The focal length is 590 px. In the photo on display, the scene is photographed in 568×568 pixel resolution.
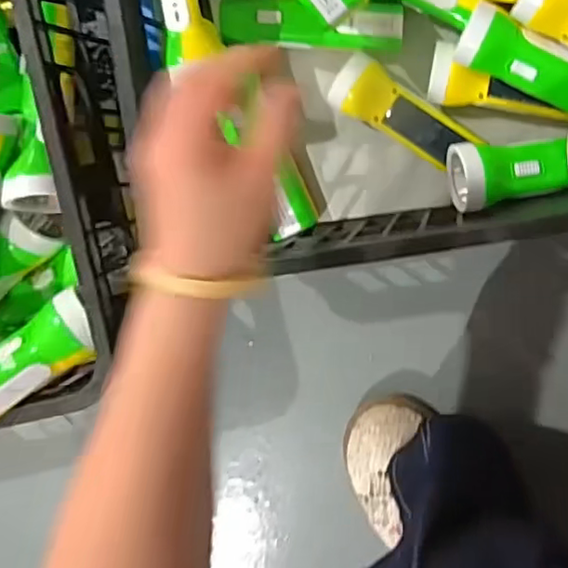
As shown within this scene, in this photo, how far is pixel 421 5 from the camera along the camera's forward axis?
0.45 m

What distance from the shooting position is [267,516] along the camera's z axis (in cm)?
62.2

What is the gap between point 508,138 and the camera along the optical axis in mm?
479

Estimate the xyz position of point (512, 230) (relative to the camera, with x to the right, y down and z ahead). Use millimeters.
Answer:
(156, -34, 380)

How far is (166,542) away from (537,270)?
0.35m

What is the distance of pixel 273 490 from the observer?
24.44 inches

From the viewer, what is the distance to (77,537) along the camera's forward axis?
13.27 inches

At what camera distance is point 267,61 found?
0.30 metres

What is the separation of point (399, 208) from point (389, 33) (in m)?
0.15

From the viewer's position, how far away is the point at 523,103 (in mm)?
445

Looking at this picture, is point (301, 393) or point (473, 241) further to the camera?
point (301, 393)

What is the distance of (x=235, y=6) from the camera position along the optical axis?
47.3 centimetres

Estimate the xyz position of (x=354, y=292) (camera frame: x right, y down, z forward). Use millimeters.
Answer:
(70, 6, 568)

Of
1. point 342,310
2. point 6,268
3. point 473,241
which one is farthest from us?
point 342,310

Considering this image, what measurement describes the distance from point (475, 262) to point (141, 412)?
0.34 metres

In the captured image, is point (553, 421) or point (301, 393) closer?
point (553, 421)

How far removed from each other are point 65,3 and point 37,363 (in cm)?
28.0

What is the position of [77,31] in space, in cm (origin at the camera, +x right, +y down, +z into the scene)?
(-16.7, -21.3, 51.0)

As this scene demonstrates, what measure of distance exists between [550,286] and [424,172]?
0.16 meters

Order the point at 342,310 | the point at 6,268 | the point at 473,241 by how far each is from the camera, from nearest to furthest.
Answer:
the point at 473,241 → the point at 6,268 → the point at 342,310

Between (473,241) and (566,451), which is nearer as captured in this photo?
(473,241)

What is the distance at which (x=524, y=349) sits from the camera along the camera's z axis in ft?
1.74

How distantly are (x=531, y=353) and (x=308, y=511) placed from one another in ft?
0.83
